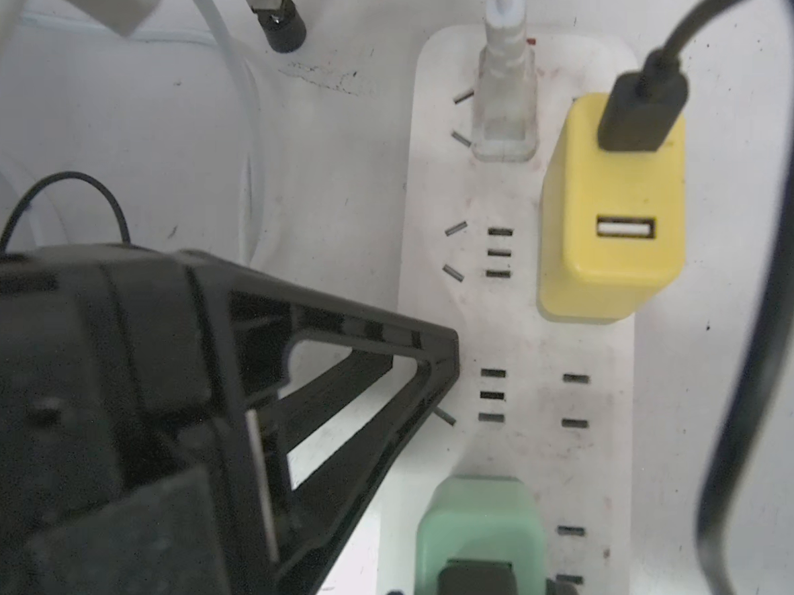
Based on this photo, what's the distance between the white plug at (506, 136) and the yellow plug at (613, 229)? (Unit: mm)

My estimate is 62 mm.

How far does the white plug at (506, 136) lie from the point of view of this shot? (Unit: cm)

It's roughly 14.3 cm from the lens.

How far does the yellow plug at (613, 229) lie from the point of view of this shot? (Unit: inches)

It's about 3.8 in away.

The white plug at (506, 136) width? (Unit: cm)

Close to 1.6 cm.

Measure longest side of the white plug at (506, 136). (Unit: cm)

I make the white plug at (506, 136) about 4.4 cm.

